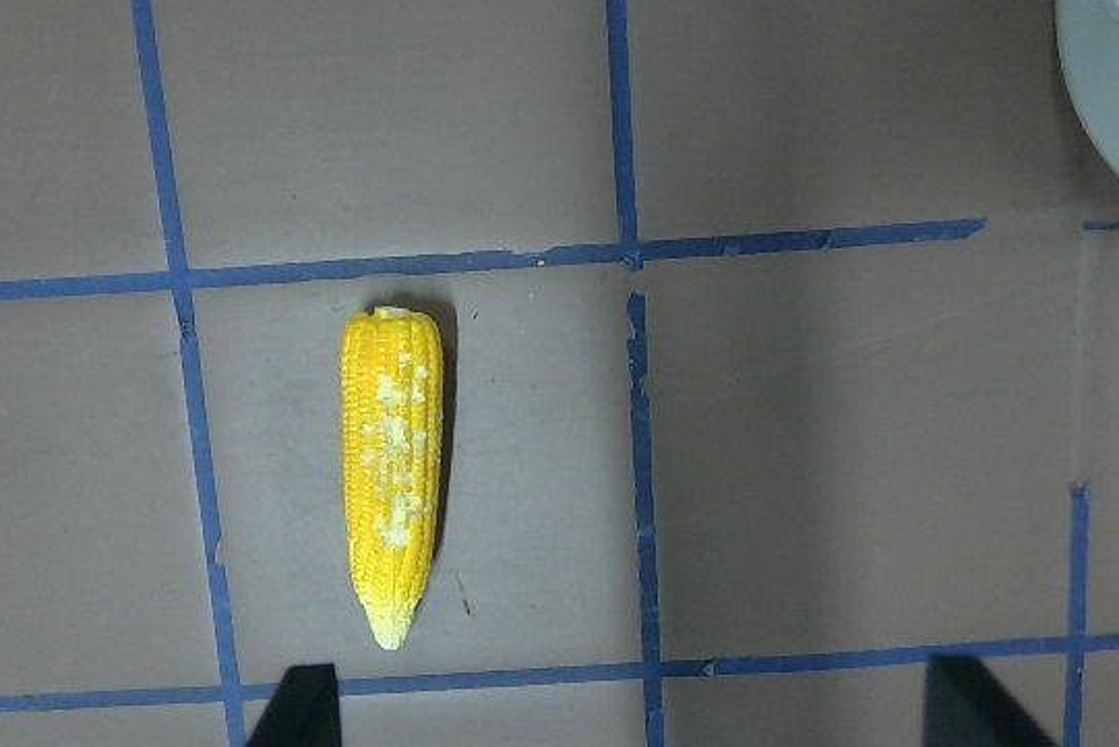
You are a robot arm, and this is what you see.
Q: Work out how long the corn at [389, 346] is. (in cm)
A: ~18cm
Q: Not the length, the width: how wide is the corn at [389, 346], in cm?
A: ~5cm
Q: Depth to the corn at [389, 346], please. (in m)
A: ~0.47m
